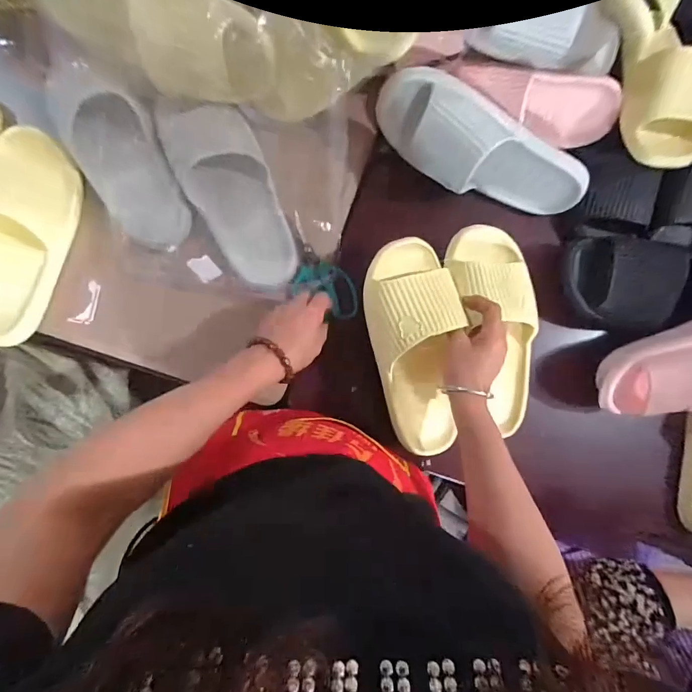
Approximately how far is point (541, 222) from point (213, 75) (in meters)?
0.457

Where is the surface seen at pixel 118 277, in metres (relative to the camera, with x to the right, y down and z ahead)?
(-0.286, -0.086, 0.499)

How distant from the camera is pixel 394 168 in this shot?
55.1cm

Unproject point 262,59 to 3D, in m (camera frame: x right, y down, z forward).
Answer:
(-0.089, -0.306, 0.423)

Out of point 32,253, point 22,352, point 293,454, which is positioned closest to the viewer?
point 293,454

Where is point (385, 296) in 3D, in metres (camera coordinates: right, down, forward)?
(0.044, -0.054, 0.438)

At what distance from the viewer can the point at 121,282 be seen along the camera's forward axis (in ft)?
1.643

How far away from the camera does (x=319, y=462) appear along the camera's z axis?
338 millimetres

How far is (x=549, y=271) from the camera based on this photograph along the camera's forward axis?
0.577 metres

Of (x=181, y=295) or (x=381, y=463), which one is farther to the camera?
(x=181, y=295)

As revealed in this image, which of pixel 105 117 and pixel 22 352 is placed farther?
pixel 22 352

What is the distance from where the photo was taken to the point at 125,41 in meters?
0.400

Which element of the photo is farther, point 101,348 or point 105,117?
point 101,348

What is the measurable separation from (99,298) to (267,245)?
0.219 m

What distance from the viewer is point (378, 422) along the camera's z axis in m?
0.528

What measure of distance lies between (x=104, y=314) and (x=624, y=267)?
64.8 centimetres

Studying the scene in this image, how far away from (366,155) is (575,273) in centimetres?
31.8

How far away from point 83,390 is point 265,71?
499 millimetres

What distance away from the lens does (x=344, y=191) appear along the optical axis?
533mm

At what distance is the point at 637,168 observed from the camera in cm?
52.0

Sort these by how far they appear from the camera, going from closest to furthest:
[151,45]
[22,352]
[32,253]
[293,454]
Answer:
[293,454] < [151,45] < [32,253] < [22,352]

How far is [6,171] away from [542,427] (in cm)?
100.2

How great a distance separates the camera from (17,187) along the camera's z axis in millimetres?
440
